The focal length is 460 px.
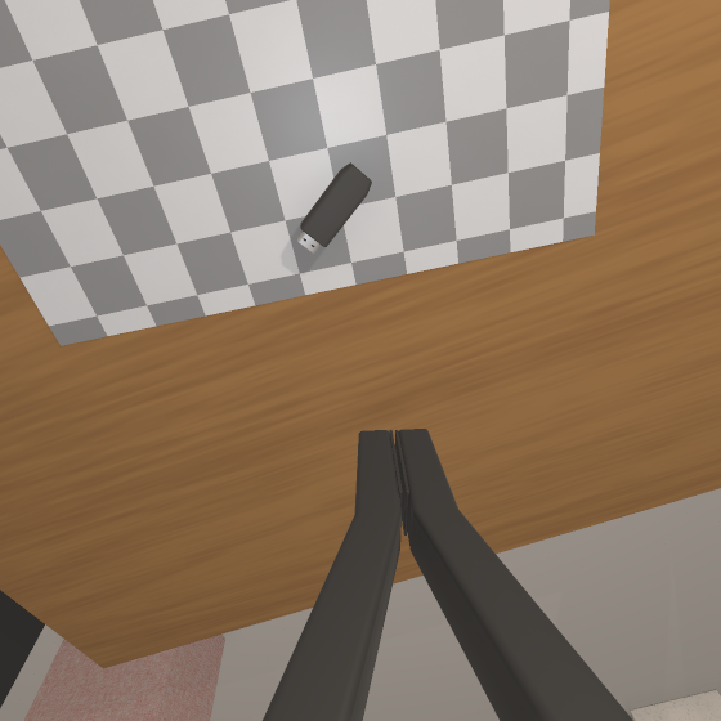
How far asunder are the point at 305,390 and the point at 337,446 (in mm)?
53

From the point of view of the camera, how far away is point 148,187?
23.8 centimetres

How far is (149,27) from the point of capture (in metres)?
0.205

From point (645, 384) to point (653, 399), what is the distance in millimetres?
17

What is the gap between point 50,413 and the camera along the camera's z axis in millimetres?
303

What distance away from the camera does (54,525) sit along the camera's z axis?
35.3 cm

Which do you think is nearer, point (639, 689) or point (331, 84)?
point (331, 84)

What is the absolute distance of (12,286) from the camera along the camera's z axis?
0.259 m

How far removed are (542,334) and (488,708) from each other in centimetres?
217.5

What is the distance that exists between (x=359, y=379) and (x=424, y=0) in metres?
0.203

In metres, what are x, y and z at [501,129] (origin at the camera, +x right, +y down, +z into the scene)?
(0.073, -0.119, 0.235)

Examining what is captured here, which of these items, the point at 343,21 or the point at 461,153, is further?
the point at 461,153

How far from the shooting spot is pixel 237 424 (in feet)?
1.040

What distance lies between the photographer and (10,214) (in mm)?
240

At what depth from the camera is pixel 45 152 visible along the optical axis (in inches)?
8.93

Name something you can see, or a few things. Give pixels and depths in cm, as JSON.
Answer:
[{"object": "plug", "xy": [334, 207], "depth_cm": 23.6}]

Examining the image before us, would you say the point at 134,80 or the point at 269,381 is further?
the point at 269,381

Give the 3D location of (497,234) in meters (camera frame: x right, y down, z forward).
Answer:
(0.079, -0.072, 0.262)
